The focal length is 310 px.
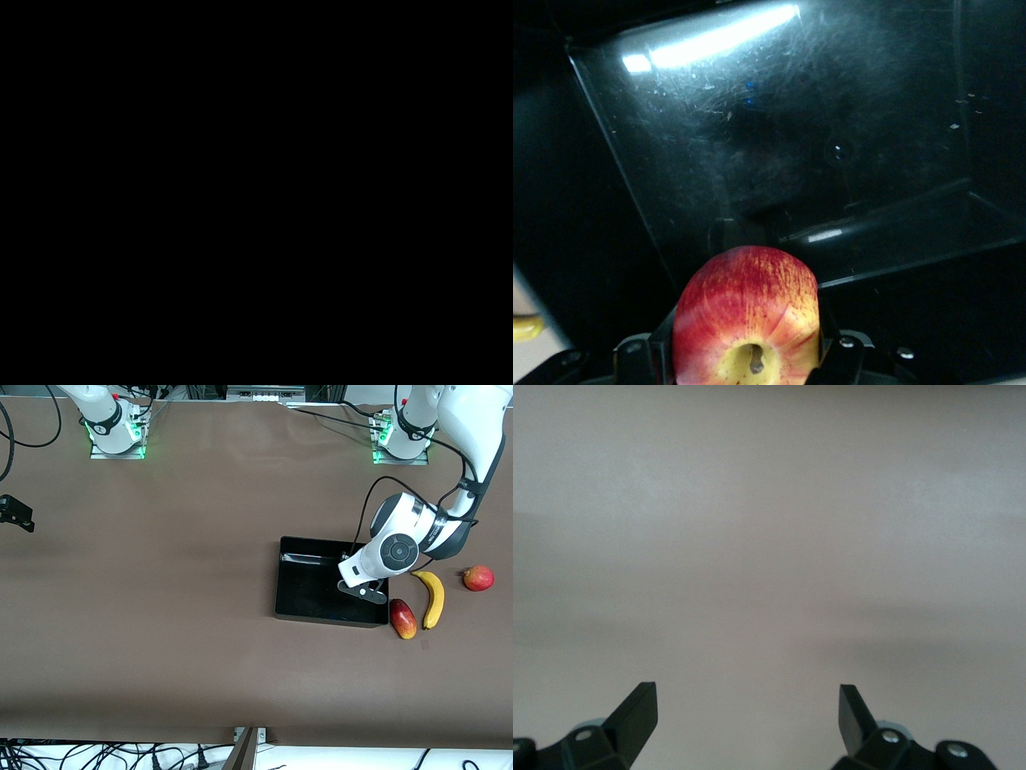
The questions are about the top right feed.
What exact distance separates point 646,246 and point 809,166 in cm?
13.2

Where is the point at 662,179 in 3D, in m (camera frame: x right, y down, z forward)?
(-0.077, -0.012, 0.217)

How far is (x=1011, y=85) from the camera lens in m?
0.201

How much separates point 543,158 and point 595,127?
0.052 meters

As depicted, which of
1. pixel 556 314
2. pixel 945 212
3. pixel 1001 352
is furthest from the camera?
pixel 945 212

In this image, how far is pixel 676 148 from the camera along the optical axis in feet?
0.685

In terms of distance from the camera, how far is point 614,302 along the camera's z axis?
18.1 centimetres

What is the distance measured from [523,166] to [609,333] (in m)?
0.098

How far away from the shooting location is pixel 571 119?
0.177 m

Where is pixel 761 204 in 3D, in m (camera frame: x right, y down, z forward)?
(-0.008, 0.007, 0.226)

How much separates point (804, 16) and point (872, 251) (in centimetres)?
17.3

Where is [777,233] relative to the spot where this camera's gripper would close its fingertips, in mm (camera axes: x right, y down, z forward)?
(15, -34, 71)

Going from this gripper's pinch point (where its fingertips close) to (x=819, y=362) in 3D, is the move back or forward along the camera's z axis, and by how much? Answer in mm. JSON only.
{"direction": "back", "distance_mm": 39}

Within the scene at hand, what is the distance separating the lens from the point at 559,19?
16.4 centimetres

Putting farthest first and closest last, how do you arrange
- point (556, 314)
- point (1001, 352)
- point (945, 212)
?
point (945, 212)
point (1001, 352)
point (556, 314)

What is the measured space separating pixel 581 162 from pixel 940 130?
228 mm

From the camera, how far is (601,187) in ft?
0.627

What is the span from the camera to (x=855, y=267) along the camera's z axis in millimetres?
249

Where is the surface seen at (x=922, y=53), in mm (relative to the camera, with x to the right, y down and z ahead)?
(94, -89, 192)

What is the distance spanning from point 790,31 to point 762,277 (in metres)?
0.143

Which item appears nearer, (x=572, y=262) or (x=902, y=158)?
(x=572, y=262)

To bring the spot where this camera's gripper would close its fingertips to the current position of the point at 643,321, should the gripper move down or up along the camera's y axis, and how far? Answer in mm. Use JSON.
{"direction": "down", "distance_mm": 21}

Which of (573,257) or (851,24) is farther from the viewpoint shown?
(851,24)

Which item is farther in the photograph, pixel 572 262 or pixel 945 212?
pixel 945 212

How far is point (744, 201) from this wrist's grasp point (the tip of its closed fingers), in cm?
8.5

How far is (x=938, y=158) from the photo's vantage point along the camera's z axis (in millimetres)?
218

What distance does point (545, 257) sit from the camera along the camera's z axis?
141 millimetres
